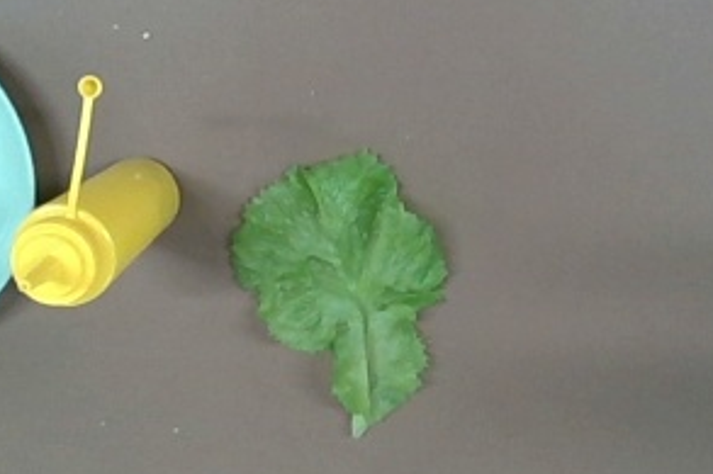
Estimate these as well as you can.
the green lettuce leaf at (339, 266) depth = 55.0 cm
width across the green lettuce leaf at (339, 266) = 11.0 cm
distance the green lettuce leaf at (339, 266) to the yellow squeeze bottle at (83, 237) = 18.0 cm
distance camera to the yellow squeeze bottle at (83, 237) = 40.8 cm
